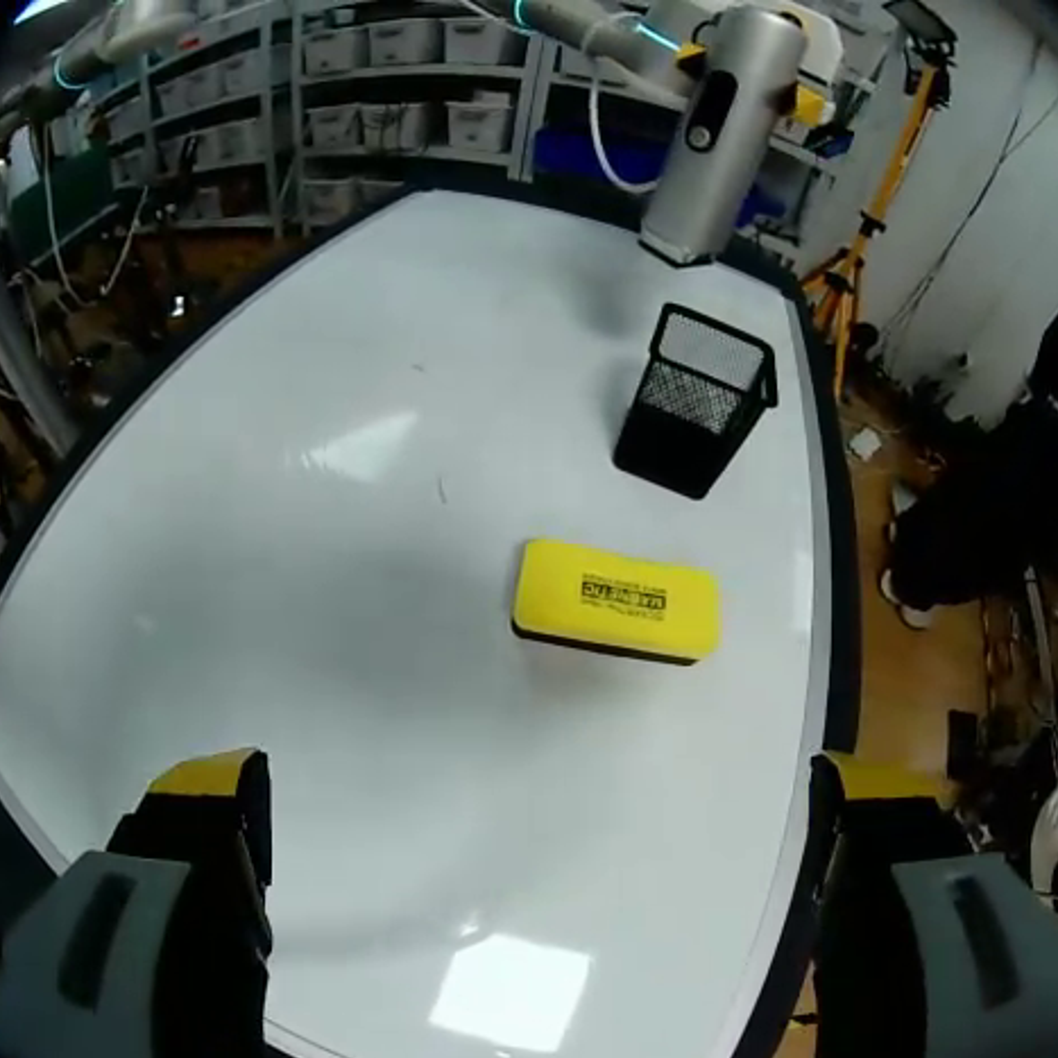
Before I do anything, I need to know how wide the yellow eraser @ x=585, y=599 is. (Unit: cm) A rough figure will do.

5 centimetres

what is distance of the yellow eraser @ x=585, y=599 to the camera
(Unit: cm) A rough figure will do.

24 centimetres

